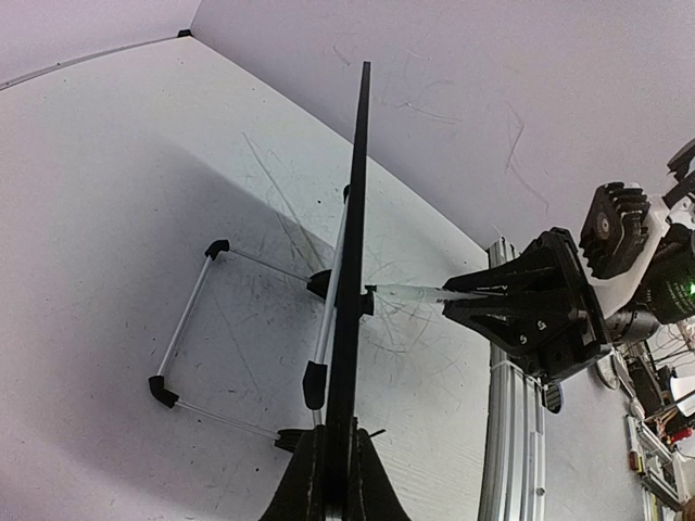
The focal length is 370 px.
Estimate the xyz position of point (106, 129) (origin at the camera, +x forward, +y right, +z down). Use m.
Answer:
(0.346, -0.261, -0.140)

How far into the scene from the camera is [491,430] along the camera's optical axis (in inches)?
14.92

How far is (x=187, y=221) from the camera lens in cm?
33.7

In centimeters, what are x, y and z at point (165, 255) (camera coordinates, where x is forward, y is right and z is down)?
(30.1, -15.1, 0.2)

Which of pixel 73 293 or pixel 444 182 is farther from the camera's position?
pixel 444 182

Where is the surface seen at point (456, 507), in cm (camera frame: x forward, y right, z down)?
(28.9, 11.5, 24.7)

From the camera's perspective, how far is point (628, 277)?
0.173 meters

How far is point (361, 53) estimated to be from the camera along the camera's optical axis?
570mm

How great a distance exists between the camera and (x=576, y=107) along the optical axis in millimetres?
499

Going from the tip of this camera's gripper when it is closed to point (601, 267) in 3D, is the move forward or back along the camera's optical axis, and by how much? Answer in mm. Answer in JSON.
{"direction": "forward", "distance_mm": 81}

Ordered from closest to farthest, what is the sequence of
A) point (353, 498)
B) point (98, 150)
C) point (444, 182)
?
1. point (353, 498)
2. point (98, 150)
3. point (444, 182)

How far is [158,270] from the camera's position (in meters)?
0.288

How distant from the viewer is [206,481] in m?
0.208

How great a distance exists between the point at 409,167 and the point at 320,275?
1.186 ft

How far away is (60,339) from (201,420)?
4.68 inches

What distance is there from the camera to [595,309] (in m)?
0.198

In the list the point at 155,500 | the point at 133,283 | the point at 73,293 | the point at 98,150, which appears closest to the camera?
the point at 155,500

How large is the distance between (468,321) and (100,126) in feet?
1.368

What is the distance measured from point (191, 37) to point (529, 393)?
83.8cm

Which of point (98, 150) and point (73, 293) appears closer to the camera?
point (73, 293)

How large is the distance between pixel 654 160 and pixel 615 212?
0.566 meters

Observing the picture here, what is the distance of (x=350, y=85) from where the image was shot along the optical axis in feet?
1.985

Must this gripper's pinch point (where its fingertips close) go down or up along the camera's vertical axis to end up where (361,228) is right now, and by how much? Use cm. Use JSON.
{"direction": "up", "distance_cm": 6.0}

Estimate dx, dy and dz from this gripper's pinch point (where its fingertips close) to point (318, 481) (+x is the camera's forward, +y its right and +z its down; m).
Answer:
(-0.025, -0.005, -0.003)

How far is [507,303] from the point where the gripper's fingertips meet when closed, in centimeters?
15.8

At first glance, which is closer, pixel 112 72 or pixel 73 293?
pixel 73 293

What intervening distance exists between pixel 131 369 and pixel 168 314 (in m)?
0.057
